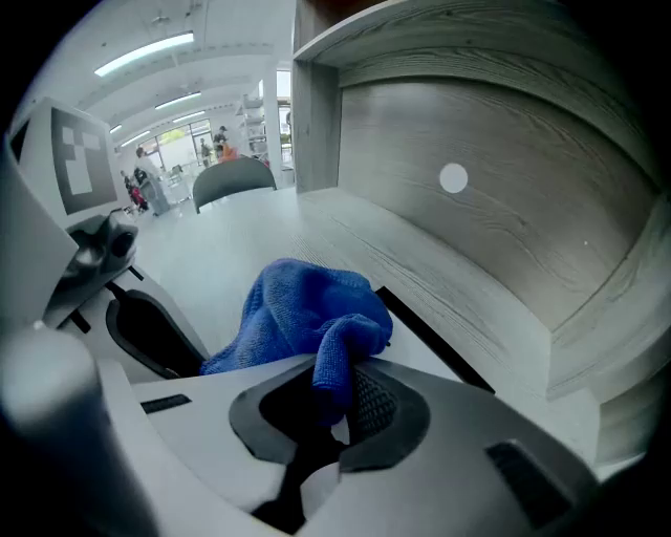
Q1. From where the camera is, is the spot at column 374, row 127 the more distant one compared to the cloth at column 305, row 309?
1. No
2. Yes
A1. 2

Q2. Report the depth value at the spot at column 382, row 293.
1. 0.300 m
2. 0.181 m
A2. 2

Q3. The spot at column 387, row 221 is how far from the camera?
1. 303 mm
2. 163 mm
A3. 1

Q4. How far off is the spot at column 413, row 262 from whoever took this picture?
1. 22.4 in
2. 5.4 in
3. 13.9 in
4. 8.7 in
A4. 4

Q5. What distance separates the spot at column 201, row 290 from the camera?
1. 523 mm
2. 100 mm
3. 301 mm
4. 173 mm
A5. 4

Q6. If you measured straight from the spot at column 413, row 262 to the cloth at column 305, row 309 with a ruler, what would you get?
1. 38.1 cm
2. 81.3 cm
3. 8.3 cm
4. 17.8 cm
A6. 4

